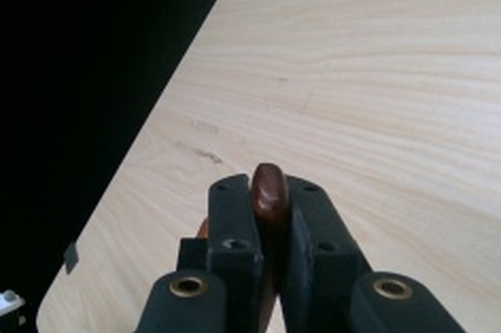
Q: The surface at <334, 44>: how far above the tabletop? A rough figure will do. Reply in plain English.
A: Its height is 0 centimetres.
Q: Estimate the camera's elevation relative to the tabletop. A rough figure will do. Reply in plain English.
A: It's 19 centimetres up.
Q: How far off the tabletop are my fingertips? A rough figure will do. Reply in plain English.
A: The drop is 13 centimetres.
